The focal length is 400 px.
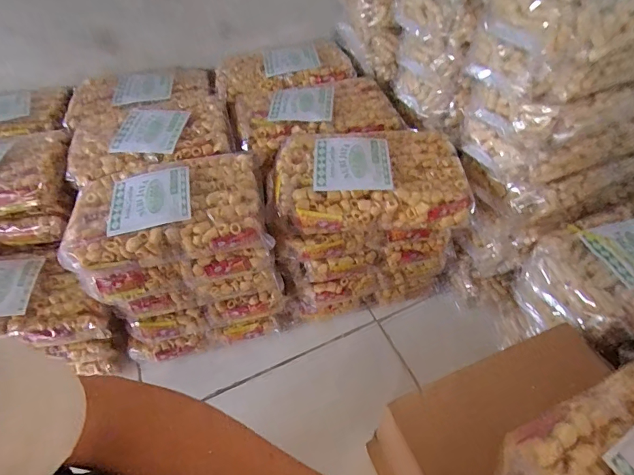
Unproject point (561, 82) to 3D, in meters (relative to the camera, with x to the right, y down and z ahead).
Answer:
(0.265, -0.168, 0.437)

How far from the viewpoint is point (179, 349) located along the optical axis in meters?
0.66

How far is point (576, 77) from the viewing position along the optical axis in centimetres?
42.7

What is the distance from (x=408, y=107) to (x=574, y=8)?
288 millimetres

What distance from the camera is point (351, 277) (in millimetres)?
630

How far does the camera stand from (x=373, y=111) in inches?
25.46

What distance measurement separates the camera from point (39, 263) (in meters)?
0.62

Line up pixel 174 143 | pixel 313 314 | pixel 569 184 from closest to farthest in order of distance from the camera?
pixel 569 184
pixel 174 143
pixel 313 314

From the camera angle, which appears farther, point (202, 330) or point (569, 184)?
point (202, 330)

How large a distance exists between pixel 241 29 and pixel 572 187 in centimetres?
87.6

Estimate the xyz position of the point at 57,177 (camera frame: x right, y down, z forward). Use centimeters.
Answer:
(-40.3, -9.3, 62.5)

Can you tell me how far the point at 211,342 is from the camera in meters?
0.68

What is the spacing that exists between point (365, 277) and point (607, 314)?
313 mm

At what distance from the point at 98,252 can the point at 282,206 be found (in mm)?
228

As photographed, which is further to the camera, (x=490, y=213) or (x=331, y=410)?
(x=331, y=410)

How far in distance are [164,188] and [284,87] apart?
0.31 m

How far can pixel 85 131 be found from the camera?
66.9 centimetres

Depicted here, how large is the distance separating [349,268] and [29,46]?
739mm

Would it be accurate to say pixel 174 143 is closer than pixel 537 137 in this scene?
No

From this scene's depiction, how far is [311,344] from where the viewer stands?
686 millimetres

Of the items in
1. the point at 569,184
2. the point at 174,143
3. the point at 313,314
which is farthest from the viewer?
the point at 313,314

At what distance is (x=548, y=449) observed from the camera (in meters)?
0.30

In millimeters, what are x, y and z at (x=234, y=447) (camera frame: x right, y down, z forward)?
(-55, 139, 267)
